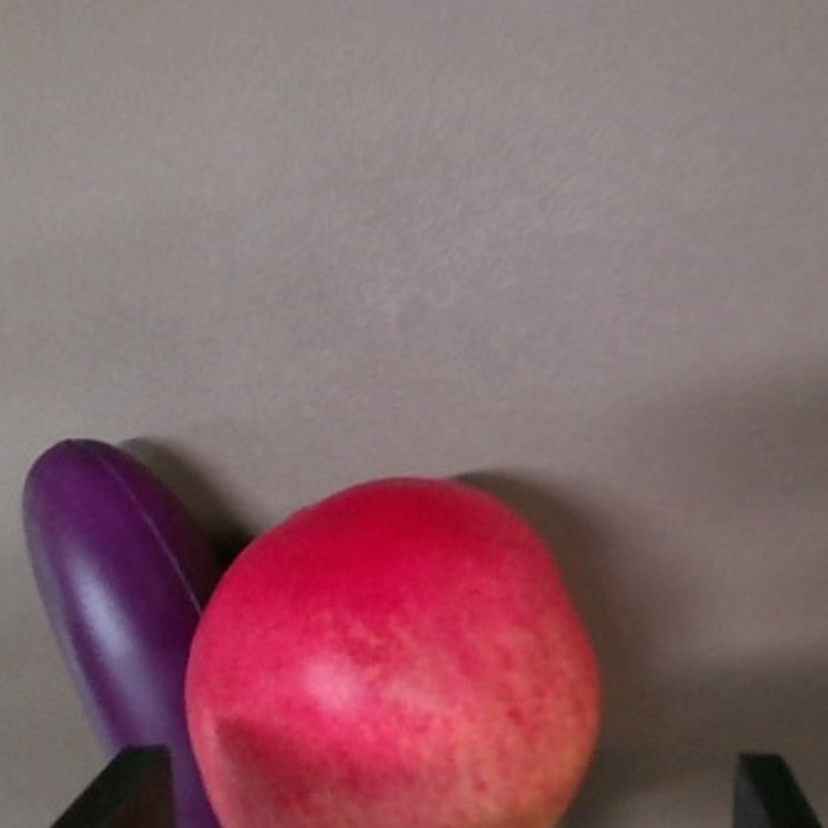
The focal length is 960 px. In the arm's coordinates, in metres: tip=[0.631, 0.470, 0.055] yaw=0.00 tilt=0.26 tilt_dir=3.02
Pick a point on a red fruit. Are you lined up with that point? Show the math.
Red fruit: at (390, 696)
Going straight down, the gripper lands at: (461, 774)
Error right in the picture: about -0.007 m
Error up in the picture: about 0.018 m
Picture right, in the arm's axes = (cos(yaw), sin(yaw)) = (cos(0.00), sin(0.00)) = (1.000, 0.000)
Picture up, in the arm's axes = (-sin(yaw), cos(yaw)) = (0.000, 1.000)
Move = error right * picture right + error up * picture up = -0.007 * (1.000, 0.000) + 0.018 * (0.000, 1.000) = (-0.007, 0.018) m
New position = tip + move = (0.631, 0.470) + (-0.007, 0.018) = (0.624, 0.488) m
Length of the move = sqrt((-0.007)^2 + 0.018^2) = 0.019 m
Lined up (within 0.02 m)? 0.019 < 0.02, so yes
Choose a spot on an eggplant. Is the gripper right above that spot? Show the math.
Eggplant: at (124, 575)
Going straight down, the gripper lands at: (461, 774)
Error right in the picture: about -0.079 m
Error up in the picture: about 0.026 m
Picture right, in the arm's axes = (cos(yaw), sin(yaw)) = (cos(0.00), sin(0.00)) = (1.000, 0.000)
Picture up, in the arm's axes = (-sin(yaw), cos(yaw)) = (0.000, 1.000)
Move = error right * picture right + error up * picture up = -0.079 * (1.000, 0.000) + 0.026 * (0.000, 1.000) = (-0.079, 0.026) m
New position = tip + move = (0.631, 0.470) + (-0.079, 0.026) = (0.552, 0.496) m
Length of the move = sqrt((-0.079)^2 + 0.026^2) = 0.083 m
Lined up (within 0.02 m)? 0.083 >= 0.02, so no
